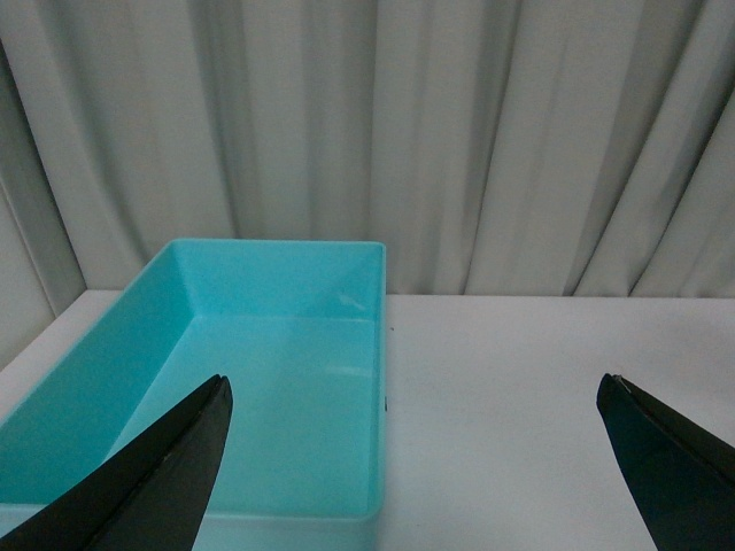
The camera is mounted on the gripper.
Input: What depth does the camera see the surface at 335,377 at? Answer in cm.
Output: 46.8
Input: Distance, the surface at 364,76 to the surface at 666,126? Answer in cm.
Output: 31.9
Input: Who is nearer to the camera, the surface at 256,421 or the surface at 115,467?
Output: surface at 115,467
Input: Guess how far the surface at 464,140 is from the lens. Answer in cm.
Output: 49.4
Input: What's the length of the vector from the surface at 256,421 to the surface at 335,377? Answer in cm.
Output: 9.1
